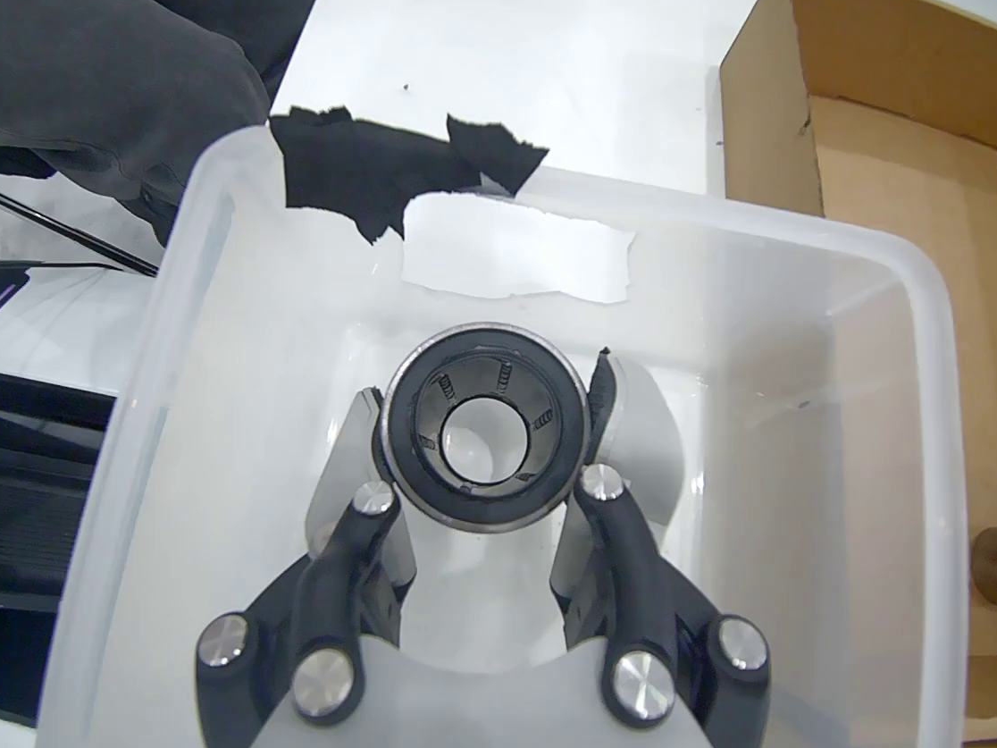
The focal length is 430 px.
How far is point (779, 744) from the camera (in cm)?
12.2
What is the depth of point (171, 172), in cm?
37.3
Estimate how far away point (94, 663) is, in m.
0.084
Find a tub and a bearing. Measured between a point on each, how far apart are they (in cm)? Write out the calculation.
Tub: at (930, 309), depth ≈ 10.5 cm
Bearing: at (420, 470), depth ≈ 10.5 cm
Difference in the image plane ≈ 14.0 cm
Depth difference = 10.5 − 10.5 = 0.0 cm
Straight-line distance = √(difference in the image plane² + depth difference²) = √(14.0² + 0.0²) = 14.0 cm
